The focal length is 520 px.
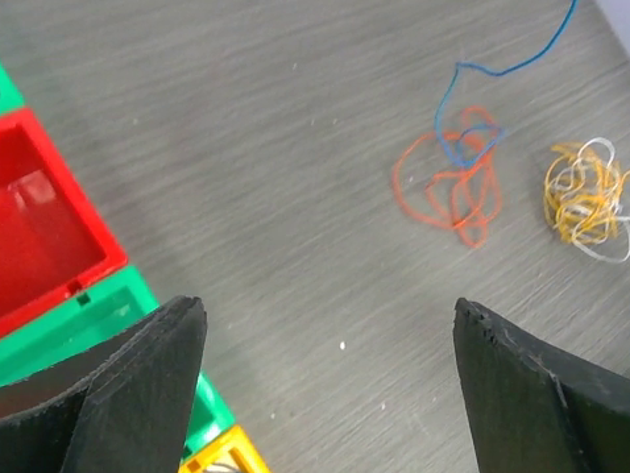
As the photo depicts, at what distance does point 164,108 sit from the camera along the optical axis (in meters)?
0.443

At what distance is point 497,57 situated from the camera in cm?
56.5

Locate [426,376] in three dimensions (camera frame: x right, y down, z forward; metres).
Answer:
(0.099, 0.124, 0.451)

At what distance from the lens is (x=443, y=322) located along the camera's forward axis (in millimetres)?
469

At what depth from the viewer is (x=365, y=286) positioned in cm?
45.6

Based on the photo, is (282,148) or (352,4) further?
(352,4)

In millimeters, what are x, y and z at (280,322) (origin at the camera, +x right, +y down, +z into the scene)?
(-28, 71, 427)

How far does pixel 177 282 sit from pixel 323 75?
237mm

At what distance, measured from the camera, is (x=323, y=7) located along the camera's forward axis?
0.514 meters

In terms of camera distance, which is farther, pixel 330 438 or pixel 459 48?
pixel 459 48

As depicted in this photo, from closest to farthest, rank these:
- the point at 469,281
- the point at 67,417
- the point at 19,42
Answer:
the point at 67,417 → the point at 19,42 → the point at 469,281

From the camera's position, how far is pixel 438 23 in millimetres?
552

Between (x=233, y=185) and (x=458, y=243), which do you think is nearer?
(x=233, y=185)

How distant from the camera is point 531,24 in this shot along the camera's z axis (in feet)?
1.947

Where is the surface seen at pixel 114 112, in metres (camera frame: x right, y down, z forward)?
(-0.163, -0.101, 0.430)

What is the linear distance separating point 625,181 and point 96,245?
21.97 inches

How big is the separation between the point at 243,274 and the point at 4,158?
186 mm

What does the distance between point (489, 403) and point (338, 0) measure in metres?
0.492

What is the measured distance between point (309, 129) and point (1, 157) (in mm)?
242

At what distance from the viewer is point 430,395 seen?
1.470 ft

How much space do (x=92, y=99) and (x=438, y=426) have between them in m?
0.399

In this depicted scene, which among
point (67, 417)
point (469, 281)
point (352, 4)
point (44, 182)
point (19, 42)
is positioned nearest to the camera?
point (67, 417)

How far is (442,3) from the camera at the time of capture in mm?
561
